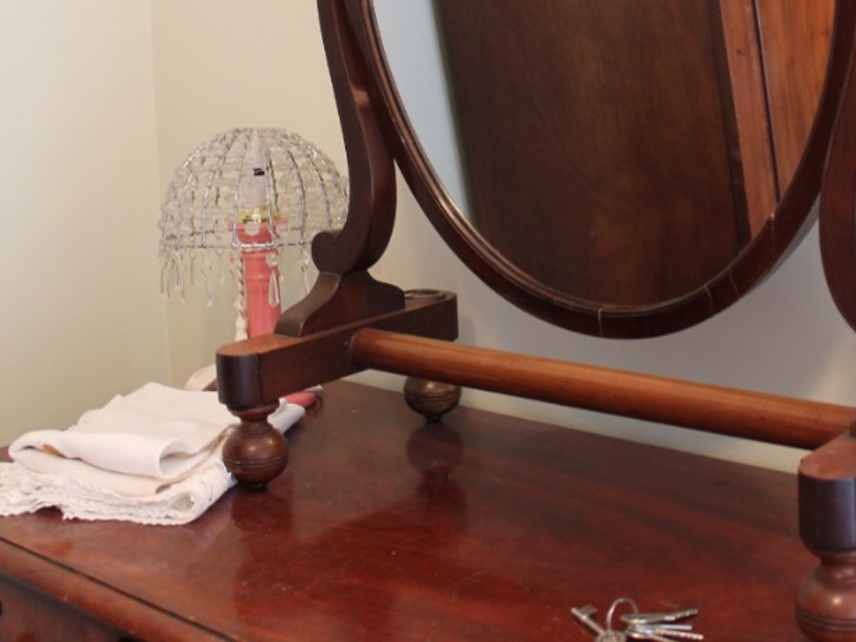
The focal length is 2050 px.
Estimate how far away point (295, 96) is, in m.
1.803
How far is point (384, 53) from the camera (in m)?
1.466
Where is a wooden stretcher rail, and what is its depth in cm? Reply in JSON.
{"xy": [603, 392], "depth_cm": 126.4}
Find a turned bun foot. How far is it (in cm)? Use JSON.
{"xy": [841, 605], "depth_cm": 108.6}
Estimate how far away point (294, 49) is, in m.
1.800
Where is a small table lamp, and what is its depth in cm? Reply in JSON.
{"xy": [248, 215], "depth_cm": 158.9}
